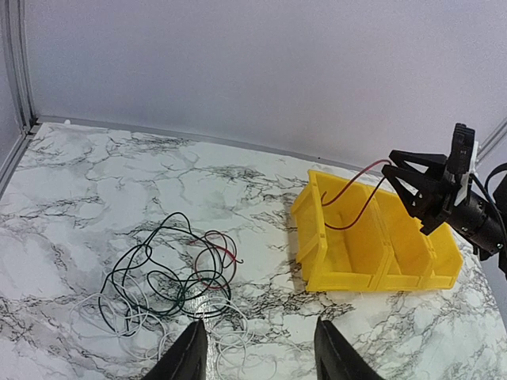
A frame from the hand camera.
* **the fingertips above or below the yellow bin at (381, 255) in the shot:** below
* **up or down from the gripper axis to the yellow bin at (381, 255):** down
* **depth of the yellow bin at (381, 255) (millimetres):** 361
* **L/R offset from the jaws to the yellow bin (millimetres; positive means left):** -180
